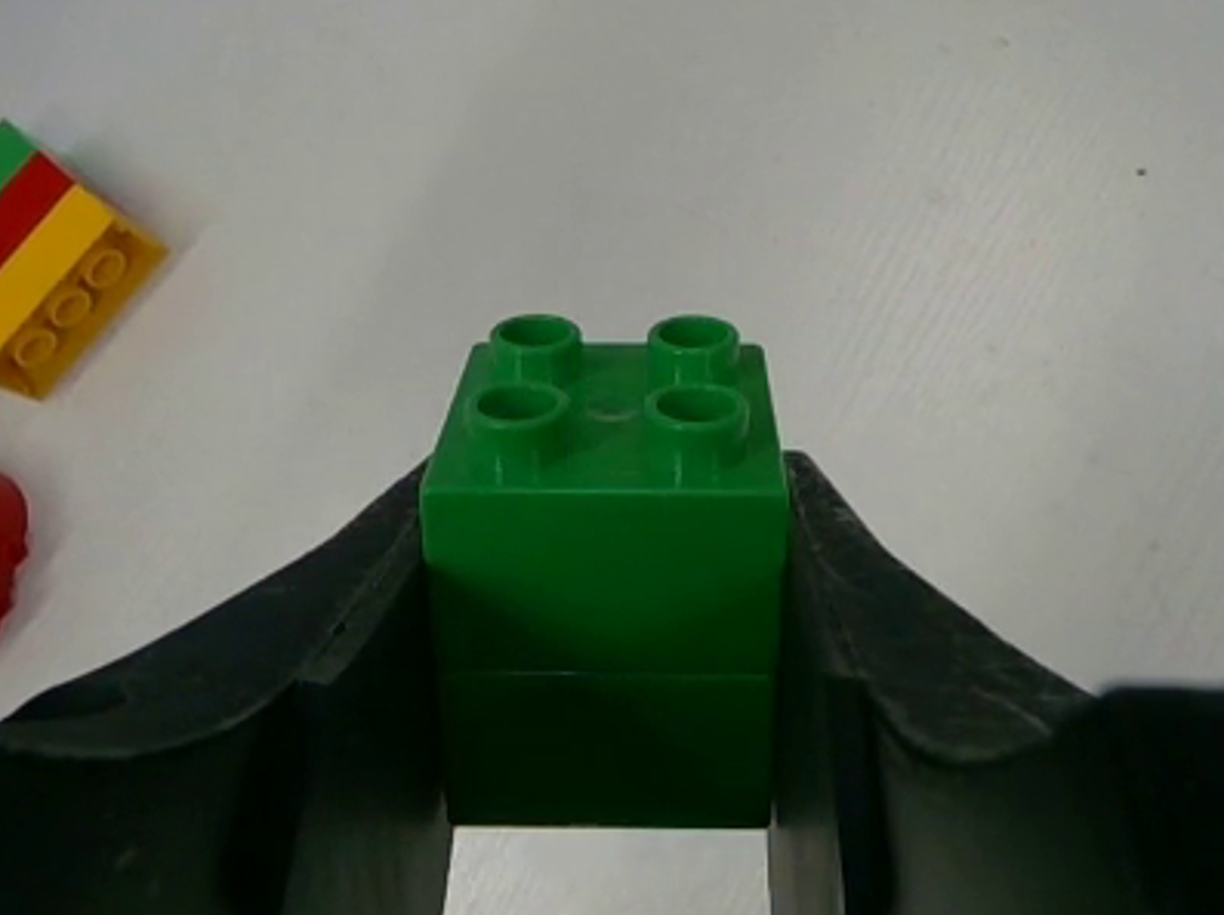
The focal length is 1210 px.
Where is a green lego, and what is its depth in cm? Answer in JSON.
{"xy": [602, 485], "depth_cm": 10.7}
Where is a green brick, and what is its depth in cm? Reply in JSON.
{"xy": [541, 747], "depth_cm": 11.6}
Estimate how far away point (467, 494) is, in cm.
10.6
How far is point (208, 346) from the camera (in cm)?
37.6
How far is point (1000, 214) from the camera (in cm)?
34.2
